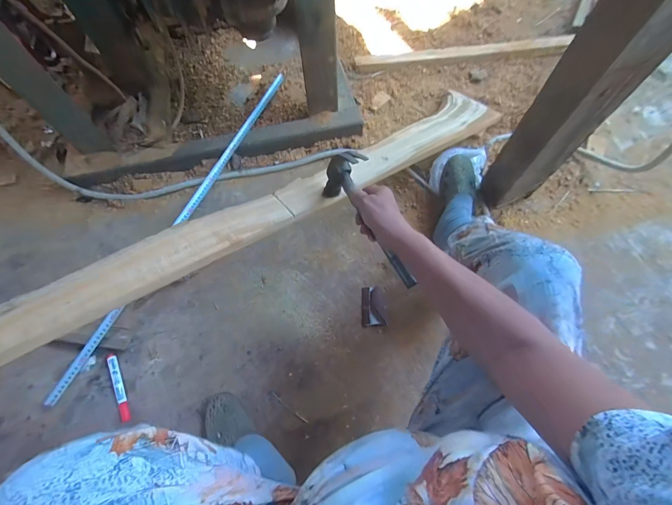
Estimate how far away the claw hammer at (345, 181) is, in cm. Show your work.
Opposite edges: (353, 150), (407, 287)
Physical size across the view: about 23.3 cm
Size in the image = sqrt((407 - 353)^2 + (287 - 150)^2) = 147 px
Focal length: about 320 px
Depth = focal length * physical size / size in the image = 320 * 23.3 / 147 = 50.7 cm
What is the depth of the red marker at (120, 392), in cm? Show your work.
Opposite edges: (110, 354), (127, 421)
Physical size across the view: about 14.7 cm
Size in the image = sqrt((127 - 110)^2 + (421 - 354)^2) = 69 px
Depth = focal length * physical size / size in the image = 320 * 14.7 / 69 = 68.2 cm
